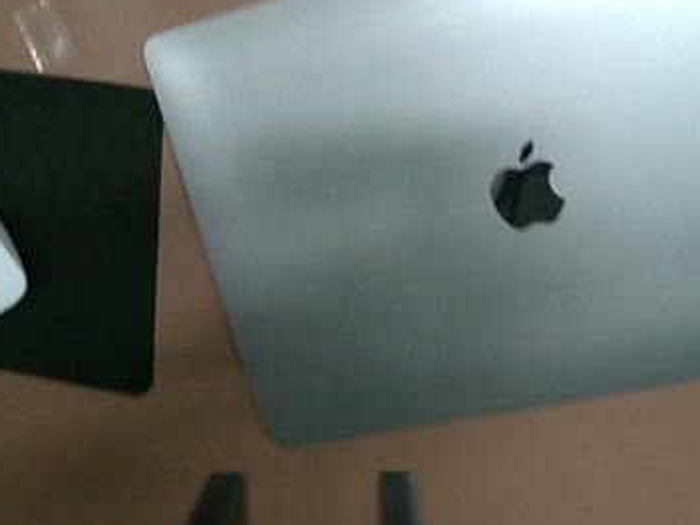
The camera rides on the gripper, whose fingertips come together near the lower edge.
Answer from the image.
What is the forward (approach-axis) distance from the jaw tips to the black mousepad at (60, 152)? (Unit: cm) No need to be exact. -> About 22 centimetres.
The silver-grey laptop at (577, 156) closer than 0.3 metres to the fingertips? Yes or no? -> Yes.
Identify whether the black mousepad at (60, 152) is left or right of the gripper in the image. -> Left.
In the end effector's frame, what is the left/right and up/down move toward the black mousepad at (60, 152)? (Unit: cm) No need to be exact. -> Left: 14 centimetres, then up: 8 centimetres.
